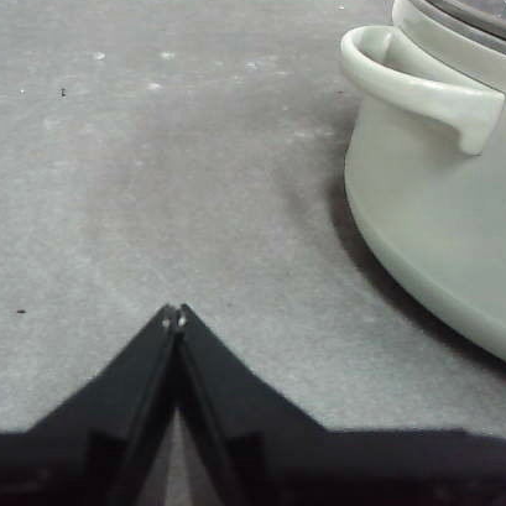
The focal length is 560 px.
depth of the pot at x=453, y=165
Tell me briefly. I'd estimate 0.217 m.
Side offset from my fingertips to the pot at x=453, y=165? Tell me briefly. It's 0.106 m to the right.
